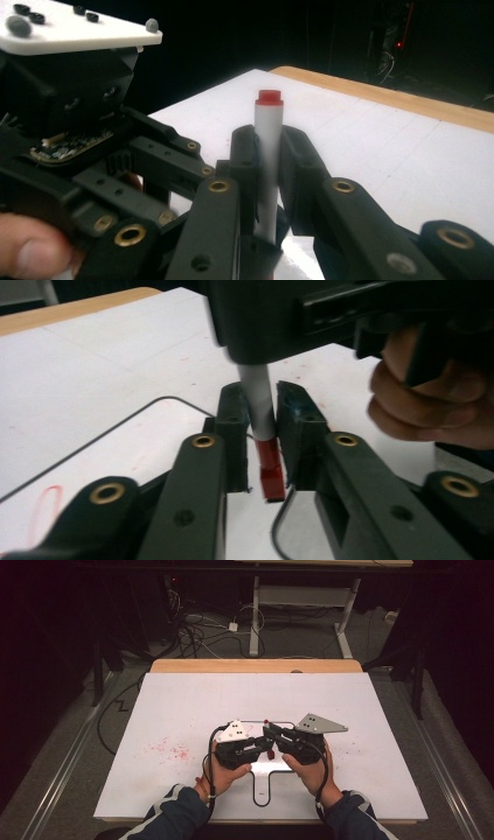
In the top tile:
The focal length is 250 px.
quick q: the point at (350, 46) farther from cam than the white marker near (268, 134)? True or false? True
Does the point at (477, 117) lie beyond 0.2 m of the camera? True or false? True
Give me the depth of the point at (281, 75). It's 60.1 cm away.
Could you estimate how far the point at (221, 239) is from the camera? The camera is 5.1 cm from the point at (221, 239).
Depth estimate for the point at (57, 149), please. About 10.9 cm.
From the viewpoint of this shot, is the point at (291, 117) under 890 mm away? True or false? True
